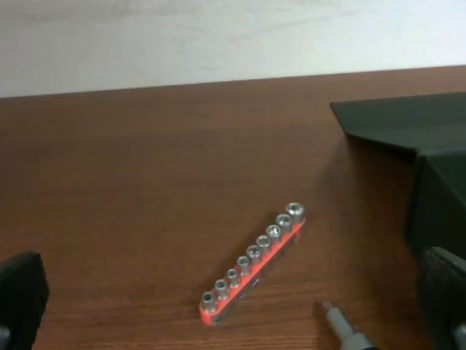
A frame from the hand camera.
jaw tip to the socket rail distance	8.8 inches
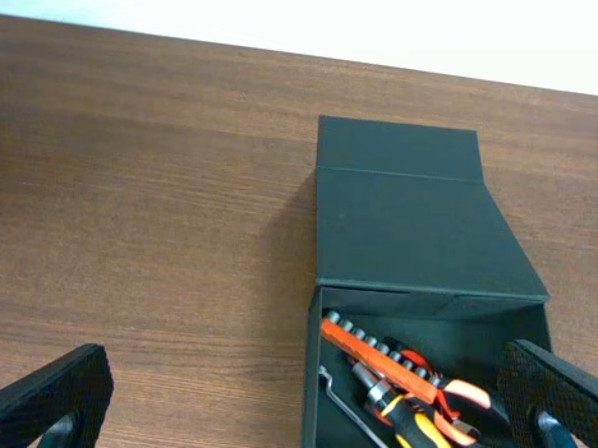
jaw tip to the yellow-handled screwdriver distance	11.4 inches
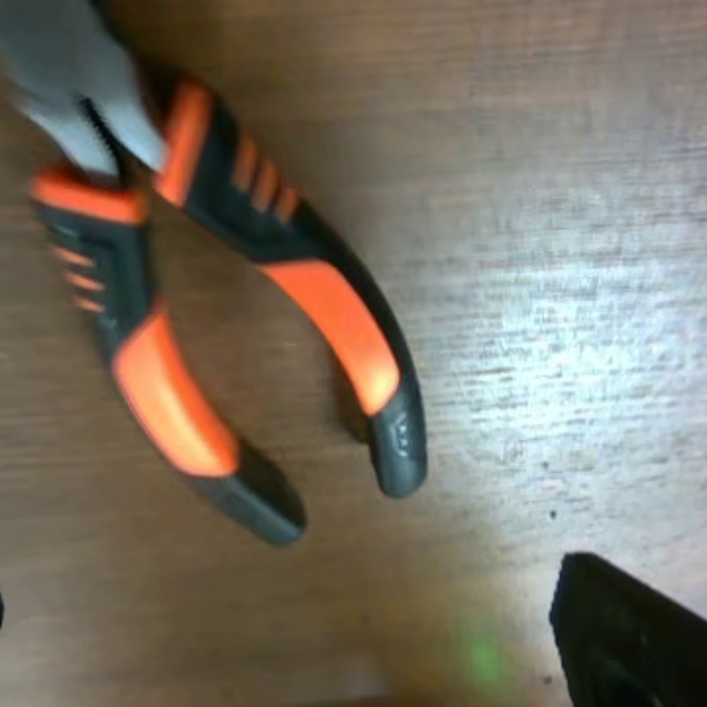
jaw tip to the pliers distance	3.0 inches
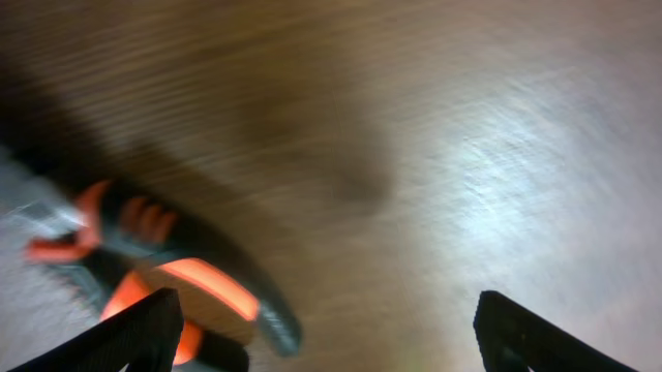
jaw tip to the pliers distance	2.4 inches
